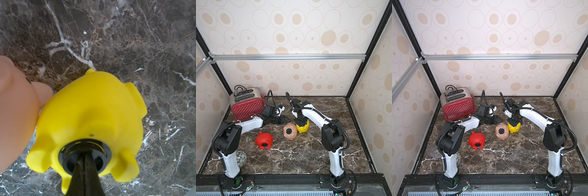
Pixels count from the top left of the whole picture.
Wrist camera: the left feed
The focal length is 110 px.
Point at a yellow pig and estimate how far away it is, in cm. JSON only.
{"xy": [89, 108], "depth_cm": 8.3}
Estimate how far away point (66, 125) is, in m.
0.084
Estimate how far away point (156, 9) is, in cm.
15.6
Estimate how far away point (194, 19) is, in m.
0.171
